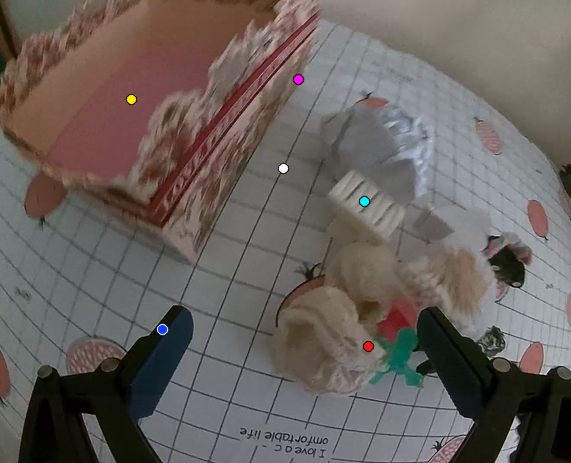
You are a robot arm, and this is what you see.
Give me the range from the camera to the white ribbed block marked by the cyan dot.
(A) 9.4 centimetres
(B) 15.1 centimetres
(B)
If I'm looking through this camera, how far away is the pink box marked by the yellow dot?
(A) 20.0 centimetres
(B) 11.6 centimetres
(A)
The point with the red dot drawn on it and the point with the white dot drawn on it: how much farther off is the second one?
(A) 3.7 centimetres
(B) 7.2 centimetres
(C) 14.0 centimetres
(B)
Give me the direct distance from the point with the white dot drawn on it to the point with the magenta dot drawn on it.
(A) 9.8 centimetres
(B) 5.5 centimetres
(A)
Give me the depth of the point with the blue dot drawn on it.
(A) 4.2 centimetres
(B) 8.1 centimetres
(B)
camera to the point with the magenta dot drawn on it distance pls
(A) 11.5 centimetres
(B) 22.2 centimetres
(B)
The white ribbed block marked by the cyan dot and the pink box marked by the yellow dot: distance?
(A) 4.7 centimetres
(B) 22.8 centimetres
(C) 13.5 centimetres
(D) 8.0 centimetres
(B)
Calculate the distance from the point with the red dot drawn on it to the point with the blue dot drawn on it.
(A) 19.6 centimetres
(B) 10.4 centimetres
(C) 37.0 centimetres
(B)
